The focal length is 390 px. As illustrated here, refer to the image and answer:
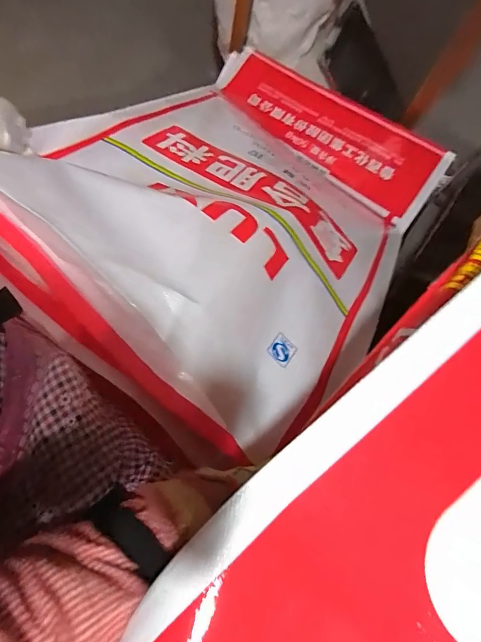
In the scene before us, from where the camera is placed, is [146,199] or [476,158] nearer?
[146,199]

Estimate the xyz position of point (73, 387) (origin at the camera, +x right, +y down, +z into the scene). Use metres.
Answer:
(-0.158, 0.062, 0.343)

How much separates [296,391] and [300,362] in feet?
0.129

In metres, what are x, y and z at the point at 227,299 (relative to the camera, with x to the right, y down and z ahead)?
(-0.022, -0.023, 0.441)

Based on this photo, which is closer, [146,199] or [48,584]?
[48,584]

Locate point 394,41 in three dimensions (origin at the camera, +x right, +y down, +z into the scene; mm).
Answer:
(518, -989, 1545)

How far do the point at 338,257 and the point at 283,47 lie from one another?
755mm

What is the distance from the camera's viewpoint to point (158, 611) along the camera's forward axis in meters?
0.205

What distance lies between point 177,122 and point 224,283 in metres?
0.440

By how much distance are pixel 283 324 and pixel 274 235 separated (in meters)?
0.129

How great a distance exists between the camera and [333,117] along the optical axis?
1016 millimetres

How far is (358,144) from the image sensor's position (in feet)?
3.266

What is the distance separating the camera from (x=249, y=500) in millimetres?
229

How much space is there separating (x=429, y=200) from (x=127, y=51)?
1649 millimetres

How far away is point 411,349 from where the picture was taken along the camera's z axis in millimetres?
263

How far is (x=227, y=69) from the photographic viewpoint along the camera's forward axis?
107.4cm

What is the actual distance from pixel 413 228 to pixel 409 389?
0.760 metres

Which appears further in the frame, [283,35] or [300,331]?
[283,35]

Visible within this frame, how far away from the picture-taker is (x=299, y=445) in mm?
244

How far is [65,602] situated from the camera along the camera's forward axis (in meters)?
0.200

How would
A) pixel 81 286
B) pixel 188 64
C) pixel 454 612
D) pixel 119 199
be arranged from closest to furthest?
pixel 454 612 → pixel 81 286 → pixel 119 199 → pixel 188 64

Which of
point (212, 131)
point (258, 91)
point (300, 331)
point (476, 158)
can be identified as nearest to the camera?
point (300, 331)

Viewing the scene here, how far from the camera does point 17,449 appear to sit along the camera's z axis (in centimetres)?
28.7
